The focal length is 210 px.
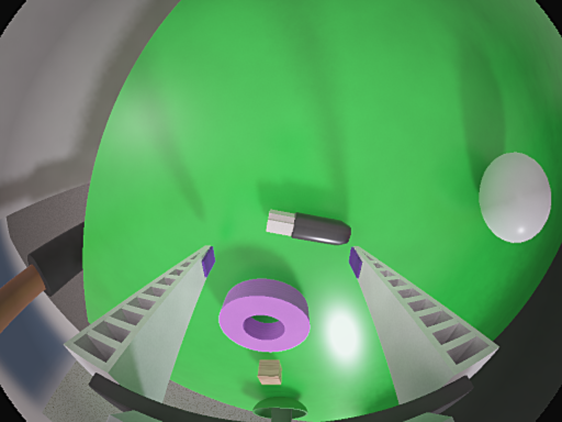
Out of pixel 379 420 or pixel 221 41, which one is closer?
pixel 379 420

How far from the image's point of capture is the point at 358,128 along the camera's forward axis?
4.24 inches

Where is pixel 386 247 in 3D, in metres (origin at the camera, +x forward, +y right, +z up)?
(0.132, 0.076, -0.026)

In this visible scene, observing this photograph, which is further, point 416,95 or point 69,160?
point 69,160

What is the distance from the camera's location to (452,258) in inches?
5.27

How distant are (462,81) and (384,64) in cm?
7.2

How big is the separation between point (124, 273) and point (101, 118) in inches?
19.45

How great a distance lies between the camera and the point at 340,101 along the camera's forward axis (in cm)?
10.3

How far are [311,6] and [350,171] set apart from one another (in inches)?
4.44

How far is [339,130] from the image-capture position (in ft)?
0.357

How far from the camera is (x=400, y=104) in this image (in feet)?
0.330

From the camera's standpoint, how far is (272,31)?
90mm

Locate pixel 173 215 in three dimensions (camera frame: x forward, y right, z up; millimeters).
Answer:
(130, -75, -3)

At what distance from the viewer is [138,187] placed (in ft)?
0.409

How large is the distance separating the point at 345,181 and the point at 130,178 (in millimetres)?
151

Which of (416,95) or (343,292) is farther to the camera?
(343,292)

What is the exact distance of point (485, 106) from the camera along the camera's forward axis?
9.0cm
